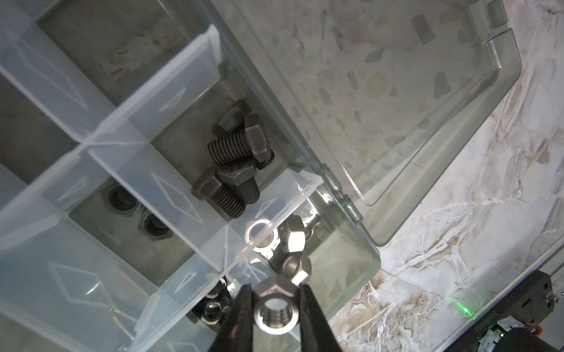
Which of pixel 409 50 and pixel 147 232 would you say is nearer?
pixel 147 232

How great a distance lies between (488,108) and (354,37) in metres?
0.152

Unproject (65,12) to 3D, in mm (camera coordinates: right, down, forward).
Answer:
(-112, -86, 105)

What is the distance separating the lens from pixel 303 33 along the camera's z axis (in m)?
0.136

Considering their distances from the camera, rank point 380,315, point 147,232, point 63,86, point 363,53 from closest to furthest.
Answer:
point 63,86, point 147,232, point 363,53, point 380,315

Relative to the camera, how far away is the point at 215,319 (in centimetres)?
15.0

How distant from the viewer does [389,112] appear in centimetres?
16.3

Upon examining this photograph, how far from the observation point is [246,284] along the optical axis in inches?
3.70

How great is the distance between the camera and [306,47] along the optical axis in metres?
0.138

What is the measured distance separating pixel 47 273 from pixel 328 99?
18.6 centimetres

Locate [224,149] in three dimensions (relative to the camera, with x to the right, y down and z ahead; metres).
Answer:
(-0.029, -0.018, 0.108)

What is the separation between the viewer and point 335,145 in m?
0.157

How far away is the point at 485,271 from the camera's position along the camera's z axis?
232mm

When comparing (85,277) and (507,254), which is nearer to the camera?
(85,277)

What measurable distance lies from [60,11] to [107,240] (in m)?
0.123

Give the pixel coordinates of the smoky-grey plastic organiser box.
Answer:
(335, 259)

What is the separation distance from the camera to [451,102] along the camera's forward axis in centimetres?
17.5

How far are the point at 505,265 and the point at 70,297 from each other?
404mm
